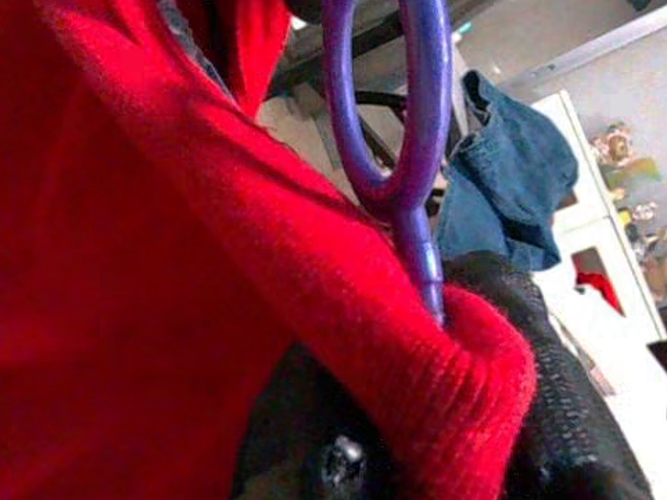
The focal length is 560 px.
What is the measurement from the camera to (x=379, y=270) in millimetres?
60

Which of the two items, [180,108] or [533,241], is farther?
[533,241]

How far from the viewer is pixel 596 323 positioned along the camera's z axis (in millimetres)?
615

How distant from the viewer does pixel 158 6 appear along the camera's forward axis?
0.099 meters

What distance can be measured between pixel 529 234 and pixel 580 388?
635mm

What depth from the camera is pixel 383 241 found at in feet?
0.211

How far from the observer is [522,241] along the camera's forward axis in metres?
0.665

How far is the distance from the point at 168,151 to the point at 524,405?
0.051 metres

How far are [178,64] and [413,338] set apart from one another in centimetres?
6.1

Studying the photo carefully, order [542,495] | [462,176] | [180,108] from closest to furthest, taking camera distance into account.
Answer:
[542,495] → [180,108] → [462,176]

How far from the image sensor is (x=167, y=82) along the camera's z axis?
82mm

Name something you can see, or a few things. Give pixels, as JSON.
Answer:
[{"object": "red garment", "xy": [104, 255]}]

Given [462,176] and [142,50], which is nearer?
[142,50]

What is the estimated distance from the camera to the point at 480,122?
0.781 m

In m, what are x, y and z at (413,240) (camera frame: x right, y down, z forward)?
(0.009, -0.001, 0.065)

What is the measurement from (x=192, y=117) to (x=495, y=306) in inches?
1.82

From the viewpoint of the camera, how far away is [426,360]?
0.055 m

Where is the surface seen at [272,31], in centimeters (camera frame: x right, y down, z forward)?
(-1.5, -5.3, 13.5)
